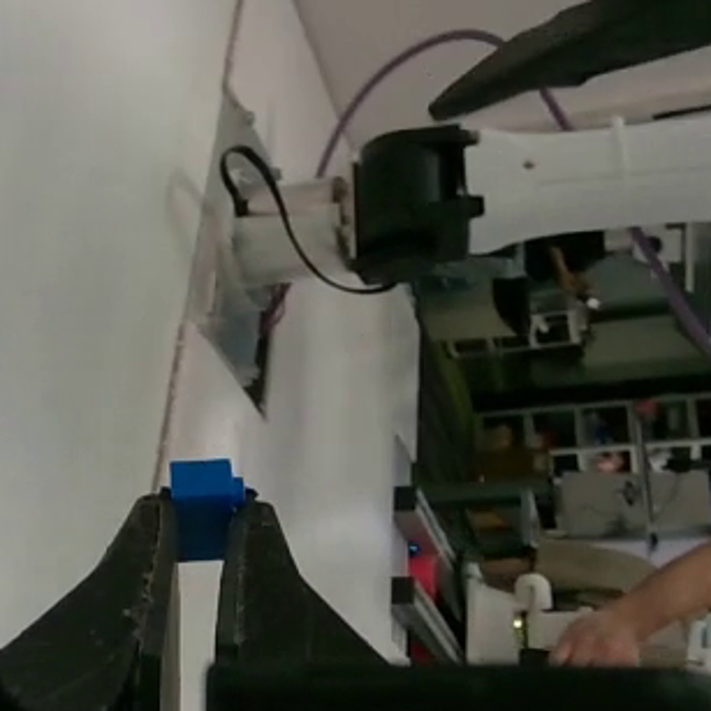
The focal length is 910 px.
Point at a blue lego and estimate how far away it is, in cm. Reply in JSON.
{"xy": [209, 494], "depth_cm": 13.9}
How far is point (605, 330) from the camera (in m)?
3.780
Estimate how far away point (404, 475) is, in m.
1.084
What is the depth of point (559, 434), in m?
3.859
